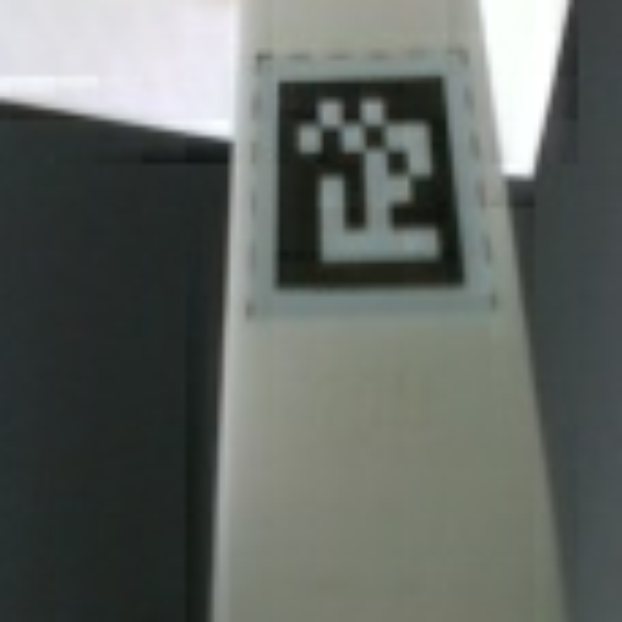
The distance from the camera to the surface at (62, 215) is 9.7 inches.
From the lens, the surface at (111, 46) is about 7.3 inches away.
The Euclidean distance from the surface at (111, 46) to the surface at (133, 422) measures 4.2 inches.
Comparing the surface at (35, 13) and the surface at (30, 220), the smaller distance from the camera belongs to the surface at (35, 13).
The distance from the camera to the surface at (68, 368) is 10.6 inches.
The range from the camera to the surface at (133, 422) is 11.0 inches.
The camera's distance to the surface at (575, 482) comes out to 11.0 inches.
